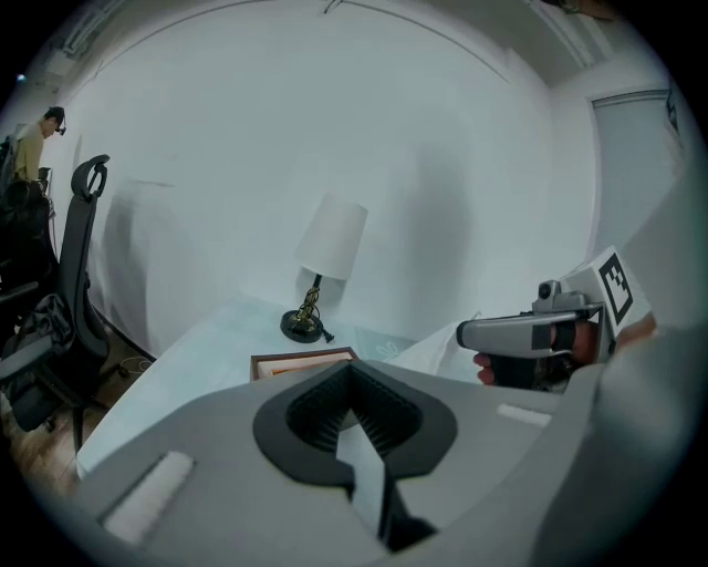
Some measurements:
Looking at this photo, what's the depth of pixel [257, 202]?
Along the camera's viewing axis, pixel [257, 202] is 45.2 cm out.
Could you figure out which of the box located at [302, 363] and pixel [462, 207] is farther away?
In terms of distance to the camera, between the box located at [302, 363] and pixel [462, 207] the larger belongs to pixel [462, 207].
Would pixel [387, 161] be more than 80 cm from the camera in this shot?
No
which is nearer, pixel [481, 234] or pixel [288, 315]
Between pixel [481, 234] and pixel [288, 315], the one closer to the camera is pixel [288, 315].
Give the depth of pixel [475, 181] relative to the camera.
The distance between the lens and pixel [475, 181] is 48.1 cm.
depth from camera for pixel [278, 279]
The z-distance from the camera to pixel [278, 279] is 52.8 cm.
